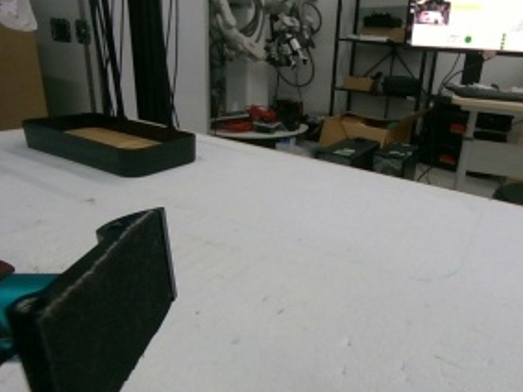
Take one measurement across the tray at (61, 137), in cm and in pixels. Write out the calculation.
True size ≈ 19.8 cm
Opposite edges: (25, 128), (192, 160)
Size in the image = sqrt((192 - 25)^2 + (160 - 128)^2) = 170 px
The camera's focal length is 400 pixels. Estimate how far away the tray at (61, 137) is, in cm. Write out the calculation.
Depth = focal length * true size / size in the image = 400 * 19.8 / 170 = 46.6 cm
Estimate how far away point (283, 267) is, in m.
0.27
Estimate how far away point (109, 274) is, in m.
0.06
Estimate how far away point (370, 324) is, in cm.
21.6
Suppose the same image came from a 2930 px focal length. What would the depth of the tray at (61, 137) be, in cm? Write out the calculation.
Depth = focal length * true size / size in the image = 2930 * 19.8 / 170 = 341.3 cm
